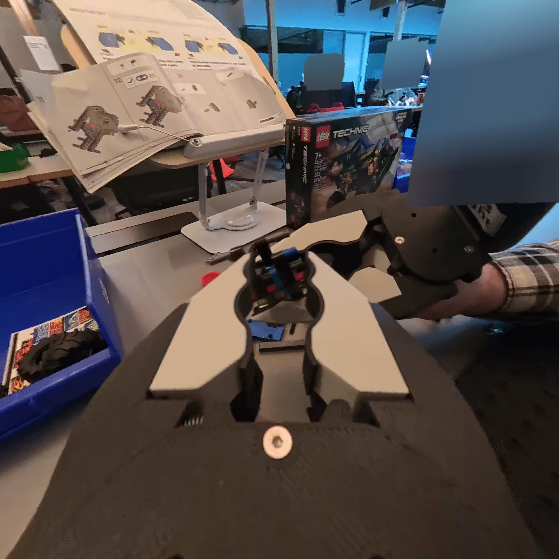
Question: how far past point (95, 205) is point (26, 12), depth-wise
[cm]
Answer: 118

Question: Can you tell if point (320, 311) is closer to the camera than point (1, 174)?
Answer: yep

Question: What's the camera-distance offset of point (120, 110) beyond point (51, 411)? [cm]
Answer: 11

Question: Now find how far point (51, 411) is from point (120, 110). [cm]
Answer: 36

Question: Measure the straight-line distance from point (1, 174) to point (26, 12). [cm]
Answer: 524

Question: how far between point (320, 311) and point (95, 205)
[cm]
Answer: 340

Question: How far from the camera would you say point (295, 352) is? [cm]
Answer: 26

